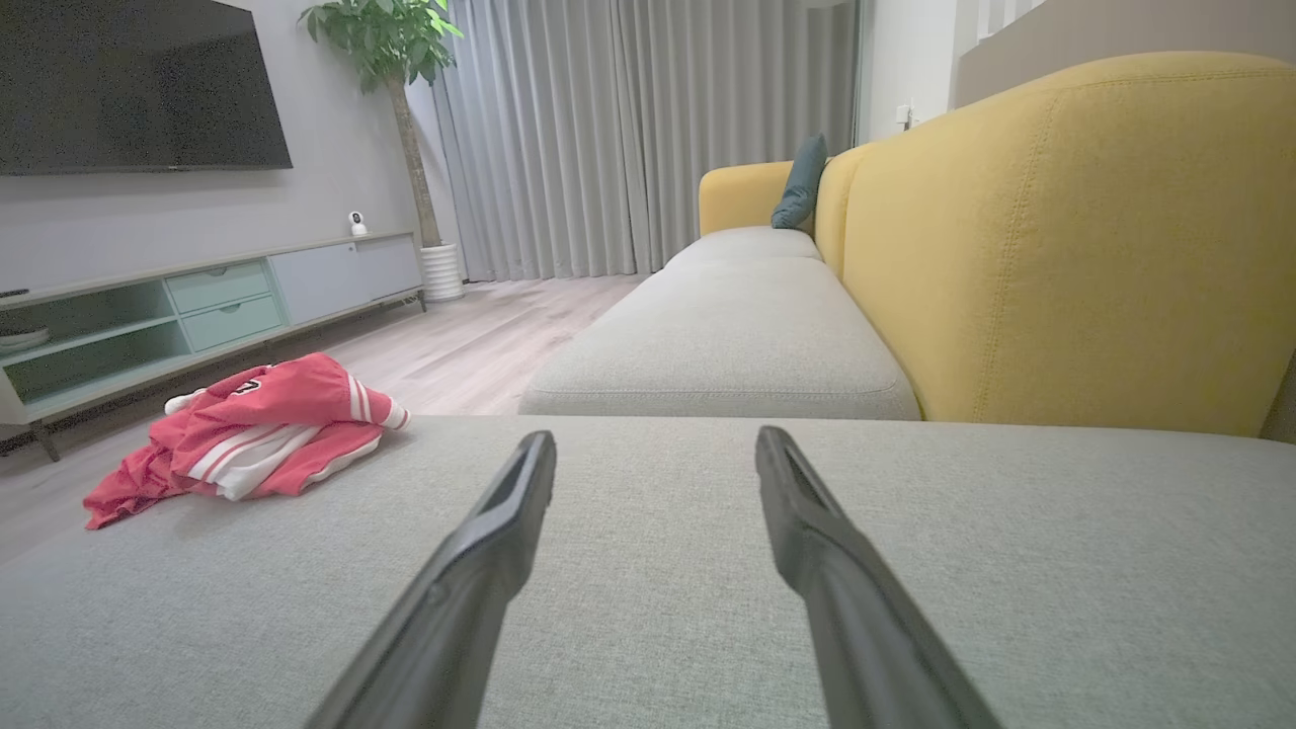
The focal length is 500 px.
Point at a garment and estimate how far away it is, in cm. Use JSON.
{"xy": [267, 431], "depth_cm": 42.4}
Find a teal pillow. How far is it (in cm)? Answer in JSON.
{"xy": [794, 209], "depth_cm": 227.1}
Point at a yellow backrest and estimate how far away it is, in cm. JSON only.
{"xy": [1064, 259], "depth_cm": 46.1}
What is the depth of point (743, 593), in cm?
25.9
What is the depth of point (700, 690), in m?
0.215
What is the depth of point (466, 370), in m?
1.975
